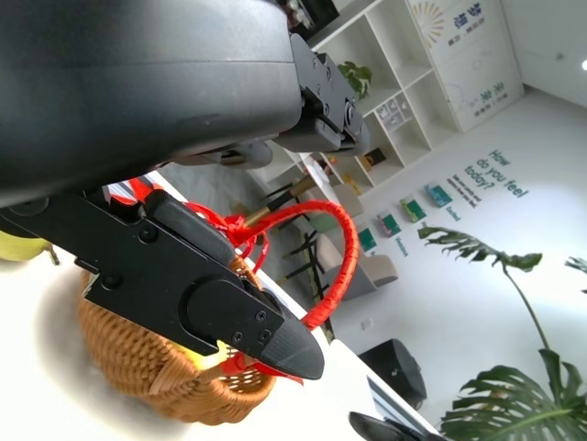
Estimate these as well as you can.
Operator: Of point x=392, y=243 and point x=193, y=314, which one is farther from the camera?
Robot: Point x=392, y=243
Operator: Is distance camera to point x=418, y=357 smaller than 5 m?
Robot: Yes
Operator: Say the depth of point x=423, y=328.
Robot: 2.82 m
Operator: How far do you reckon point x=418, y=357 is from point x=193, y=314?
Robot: 2.94 m
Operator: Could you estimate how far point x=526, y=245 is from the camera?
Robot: 2.72 m
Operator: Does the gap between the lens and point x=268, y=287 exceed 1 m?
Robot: No
